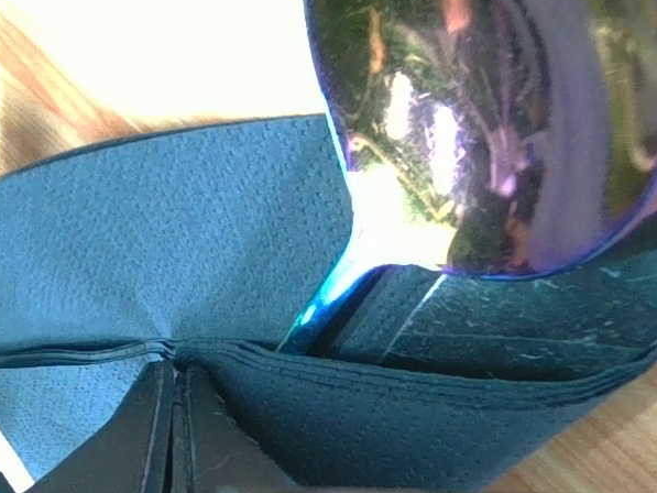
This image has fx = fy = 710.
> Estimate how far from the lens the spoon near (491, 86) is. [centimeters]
7.0 cm
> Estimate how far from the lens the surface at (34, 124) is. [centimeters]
15.3 cm
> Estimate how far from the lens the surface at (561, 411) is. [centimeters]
8.7 cm
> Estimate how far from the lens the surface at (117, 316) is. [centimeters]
14.0 cm
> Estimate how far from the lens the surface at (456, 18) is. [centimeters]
6.9 cm
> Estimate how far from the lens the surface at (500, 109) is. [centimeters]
7.0 cm
